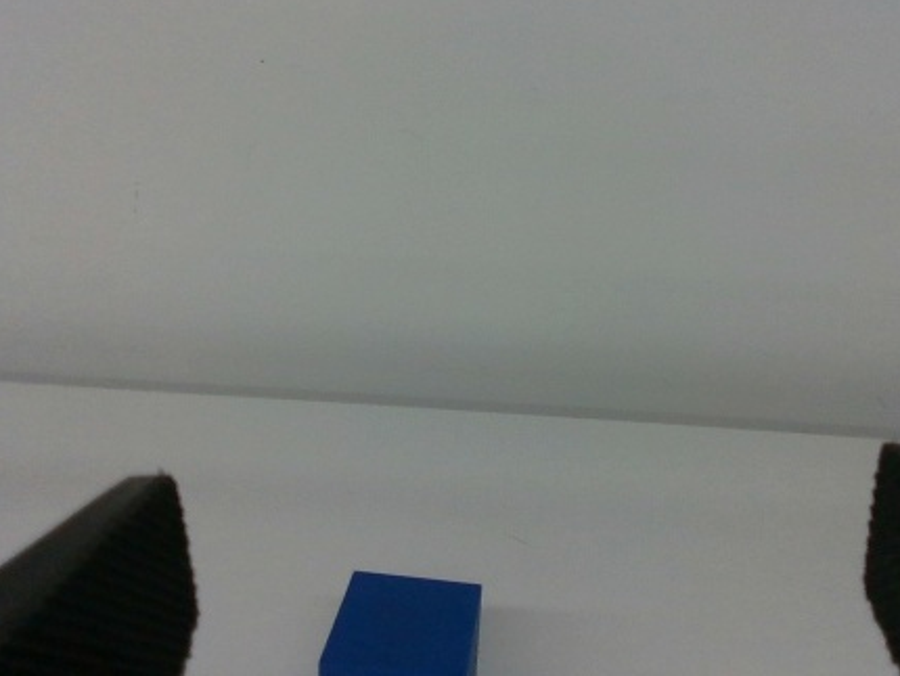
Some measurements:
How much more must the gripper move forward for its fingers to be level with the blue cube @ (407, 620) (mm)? 207 millimetres
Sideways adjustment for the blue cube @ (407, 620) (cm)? left 4.1 centimetres
